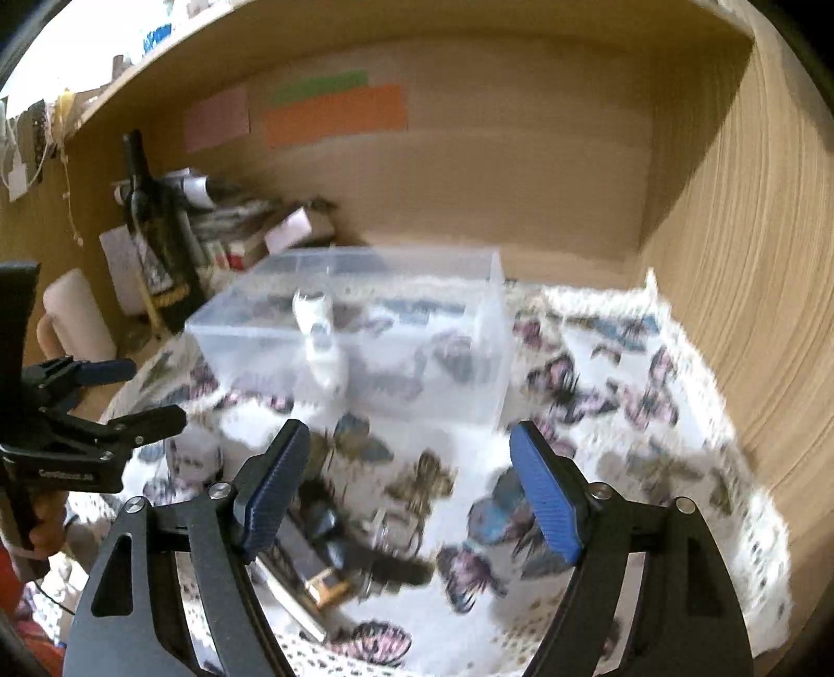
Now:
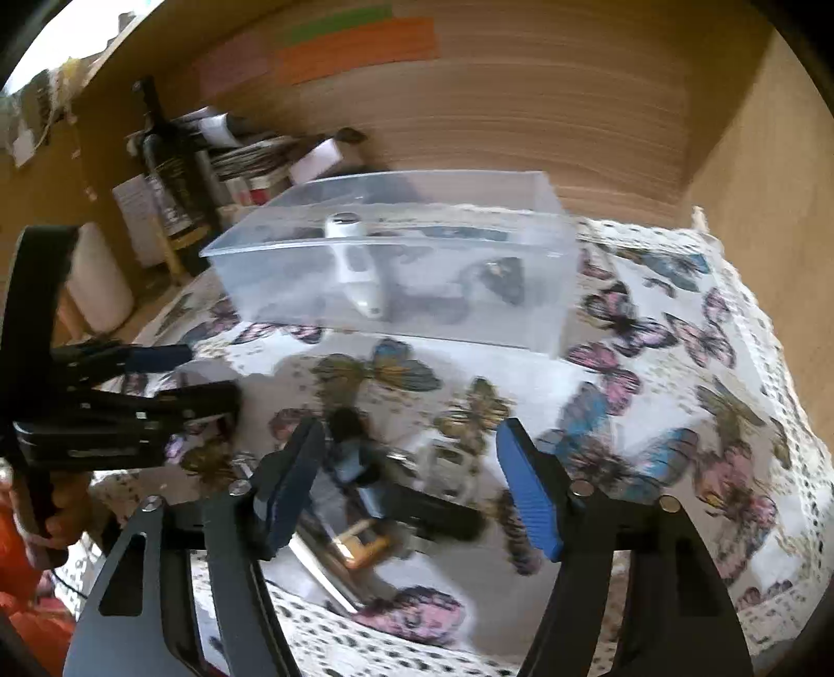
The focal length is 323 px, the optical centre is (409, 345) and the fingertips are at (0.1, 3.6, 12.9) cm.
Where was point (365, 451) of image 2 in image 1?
[330, 513]
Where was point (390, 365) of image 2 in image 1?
[350, 438]
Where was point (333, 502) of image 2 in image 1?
[304, 554]
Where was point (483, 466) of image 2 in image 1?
[427, 527]
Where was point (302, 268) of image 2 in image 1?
[274, 343]
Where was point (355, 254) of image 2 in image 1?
[320, 334]
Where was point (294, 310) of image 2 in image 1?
[267, 381]
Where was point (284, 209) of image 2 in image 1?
[258, 278]
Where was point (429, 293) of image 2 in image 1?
[386, 372]
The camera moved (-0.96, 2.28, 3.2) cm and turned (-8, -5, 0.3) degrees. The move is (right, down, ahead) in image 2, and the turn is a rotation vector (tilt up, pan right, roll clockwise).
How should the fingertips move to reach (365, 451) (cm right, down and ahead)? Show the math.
In image 1: (330, 513)
Lens distortion: too large to triangulate
Depth ≈ 13.4 cm
Right of the camera ≈ -1.9 cm
Down from the camera ≈ 4.6 cm
Offset = (right, down, depth) − fingertips = (-1.9, 4.6, 13.4) − (0.1, 3.6, 12.9) = (-2.0, 1.0, 0.5) cm
Between the fingers? maybe
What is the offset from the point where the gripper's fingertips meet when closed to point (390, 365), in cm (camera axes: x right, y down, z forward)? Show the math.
In image 1: (350, 438)
Lens distortion: too large to triangulate
Depth ≈ 19.9 cm
Right of the camera = (x − centre x) × depth / focal length = (390 − 409) × 19.9 / 323 = -1.2 cm
Down from the camera = (y − centre y) × depth / focal length = (365 − 345) × 19.9 / 323 = 1.2 cm
Offset = (right, down, depth) − fingertips = (-1.2, 1.2, 19.9) − (0.1, 3.6, 12.9) = (-1.3, -2.4, 7.0) cm
Between the fingers? no
